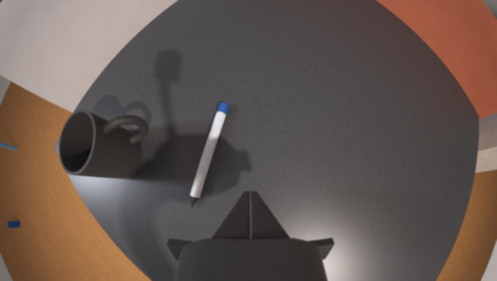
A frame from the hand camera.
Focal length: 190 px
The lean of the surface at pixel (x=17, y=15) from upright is 0°.
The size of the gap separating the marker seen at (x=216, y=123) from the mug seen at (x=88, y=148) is 2.8 in.
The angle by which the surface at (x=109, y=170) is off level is 90°.
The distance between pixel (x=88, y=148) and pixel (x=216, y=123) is 7.0 in.
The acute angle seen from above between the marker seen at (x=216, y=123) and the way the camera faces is 17°.
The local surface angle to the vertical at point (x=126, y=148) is 0°.
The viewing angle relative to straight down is 12°.
